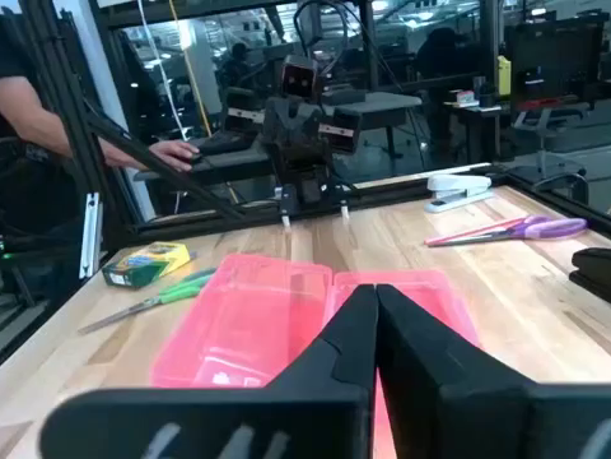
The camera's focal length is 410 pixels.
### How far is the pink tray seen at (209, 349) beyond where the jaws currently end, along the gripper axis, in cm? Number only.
19.6

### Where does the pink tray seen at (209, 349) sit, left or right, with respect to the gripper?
left

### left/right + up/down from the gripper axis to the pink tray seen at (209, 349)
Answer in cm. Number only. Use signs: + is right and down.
(-12.3, 16.3)

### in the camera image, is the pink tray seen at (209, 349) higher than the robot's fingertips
no

